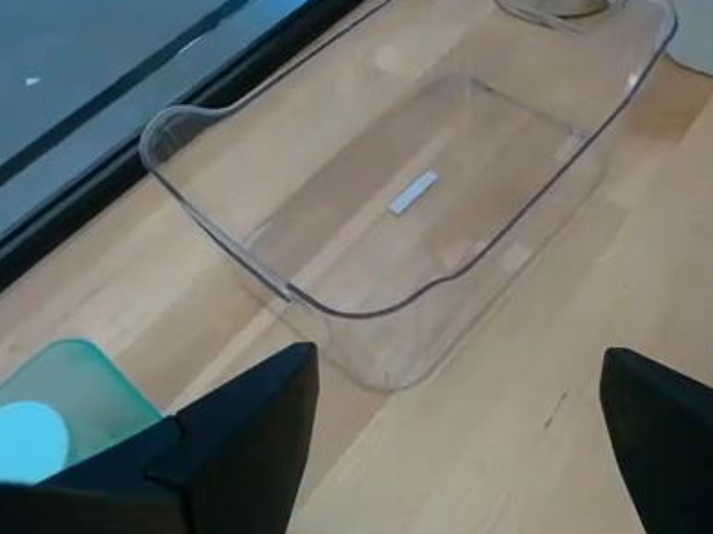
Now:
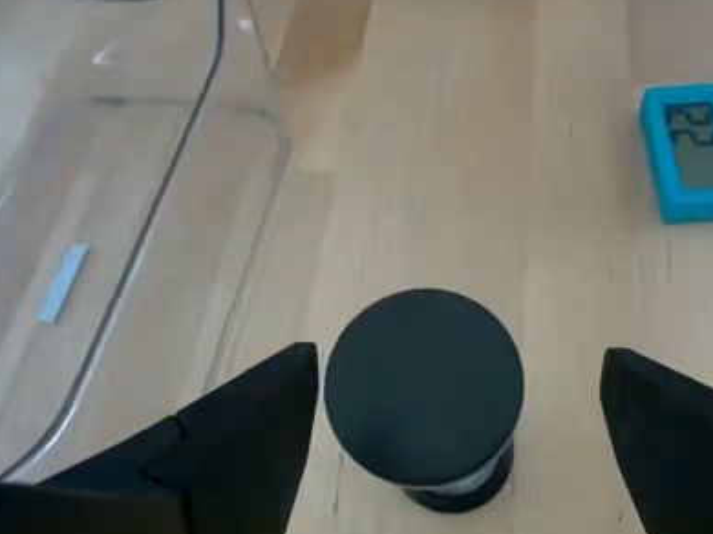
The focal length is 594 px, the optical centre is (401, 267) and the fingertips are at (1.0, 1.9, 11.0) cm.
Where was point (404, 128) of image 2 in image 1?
[696, 204]
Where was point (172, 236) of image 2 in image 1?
[493, 194]
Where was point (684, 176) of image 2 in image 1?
out of view
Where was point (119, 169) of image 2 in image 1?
[474, 134]
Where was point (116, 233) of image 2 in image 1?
[457, 176]
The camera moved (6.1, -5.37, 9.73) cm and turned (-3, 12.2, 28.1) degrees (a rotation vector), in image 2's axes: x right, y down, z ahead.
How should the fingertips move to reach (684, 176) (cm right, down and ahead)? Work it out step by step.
Same point in image 1: out of view, so can't triangulate
Estimated depth ≈ 25.0 cm
Right of the camera = (x - centre x) × depth / focal length = (684 - 401) × 25.0 / 594 = 11.9 cm
Down from the camera = (y - centre y) × depth / focal length = (176 - 267) × 25.0 / 594 = -3.8 cm
Offset = (right, down, depth) - fingertips = (11.9, -3.8, 25.0) - (1.0, 1.9, 11.0) = (10.9, -5.7, 14.0) cm
Is that point where the fingertips would close? no
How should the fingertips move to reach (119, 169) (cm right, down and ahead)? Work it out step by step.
Same point in image 1: (474, 134)
Lens distortion: small
Corrected for the turn = (474, 134) rotated by (3, -12.2, -28.1) degrees = (272, 112)
Disparity in x = 272 - 119 = 153 px
Pixels from centre = 272 - 401 = -129 px
Depth = (focal length × move right - pixels from centre × move ahead) / disparity = (594 × 6.1 - (-129) × 9.73) / 153 = (3623.4 - (-1255.17)) / 153 = 4878.57 / 153 = 31.9 cm
Right of the camera ≈ -15.3 cm
Down from the camera ≈ -5.3 cm
Offset = (right, down, depth) - fingertips = (-15.3, -5.3, 31.9) - (1.0, 1.9, 11.0) = (-16.3, -7.2, 20.9) cm
Is that point where the fingertips would close? no
